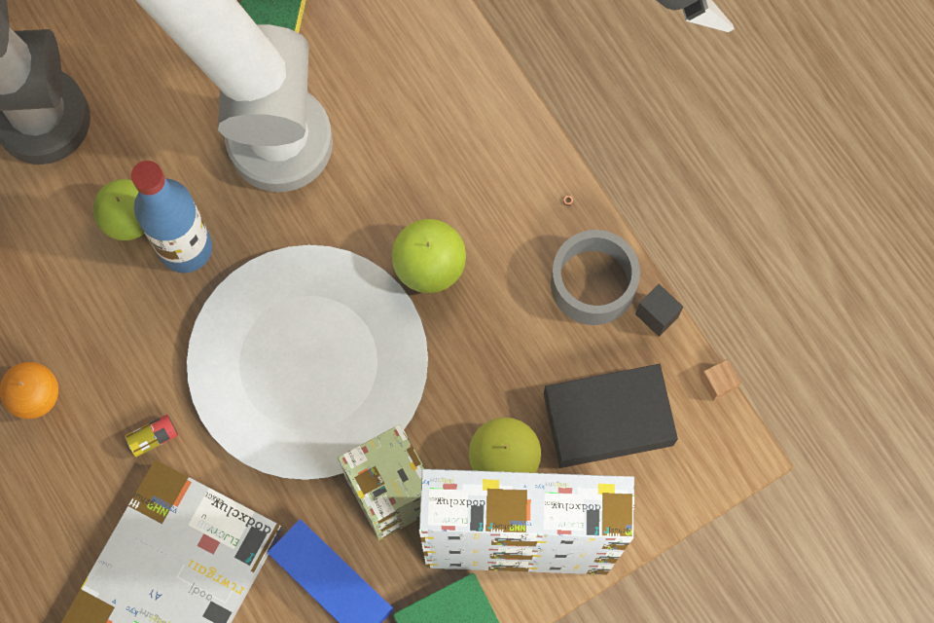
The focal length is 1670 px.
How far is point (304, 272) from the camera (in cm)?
182.5
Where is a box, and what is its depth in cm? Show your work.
Location: (385, 480)
Opposite edges: (357, 499), (421, 465)
Size in the image = sqrt((421 - 357)^2 + (499 - 465)^2) = 72 px
Physical size: about 7.1 cm
Depth = focal length * physical size / size in the image = 1670 * 7.1 / 72 = 164.7 cm
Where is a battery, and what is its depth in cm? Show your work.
Location: (151, 435)
Opposite edges: (128, 447), (173, 424)
Size in the image = sqrt((173 - 128)^2 + (447 - 424)^2) = 51 px
Physical size: about 5.1 cm
Depth = focal length * physical size / size in the image = 1670 * 5.1 / 51 = 167.0 cm
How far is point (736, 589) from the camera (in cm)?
259.5
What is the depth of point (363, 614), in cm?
170.8
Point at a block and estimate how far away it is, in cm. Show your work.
Location: (328, 577)
Opposite edges: (314, 597), (347, 564)
Size in the image = sqrt((347 - 314)^2 + (597 - 564)^2) = 47 px
Physical size: about 4.7 cm
Depth = focal length * physical size / size in the image = 1670 * 4.7 / 47 = 167.0 cm
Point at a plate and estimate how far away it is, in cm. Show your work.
Location: (305, 359)
Opposite edges: (207, 429), (403, 289)
Size in the image = sqrt((403 - 207)^2 + (429 - 289)^2) = 241 px
Physical size: about 25.7 cm
Depth = focal length * physical size / size in the image = 1670 * 25.7 / 241 = 178.1 cm
